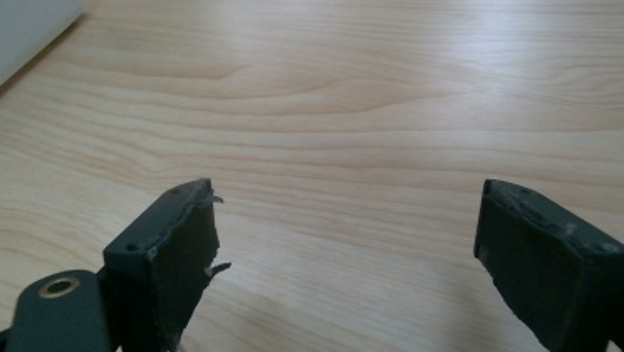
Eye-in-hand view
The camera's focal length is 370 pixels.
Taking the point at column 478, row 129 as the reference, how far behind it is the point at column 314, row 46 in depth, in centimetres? 5.1 cm
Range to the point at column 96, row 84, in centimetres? 21.2 cm
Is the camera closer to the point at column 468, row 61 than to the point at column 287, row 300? nope
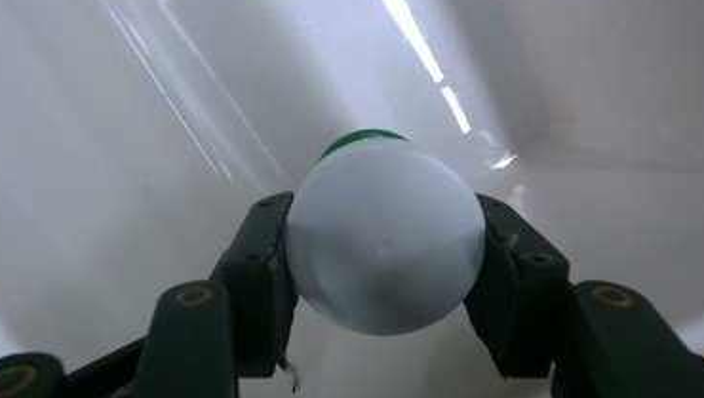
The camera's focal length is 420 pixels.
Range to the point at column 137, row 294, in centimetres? 22.8 cm
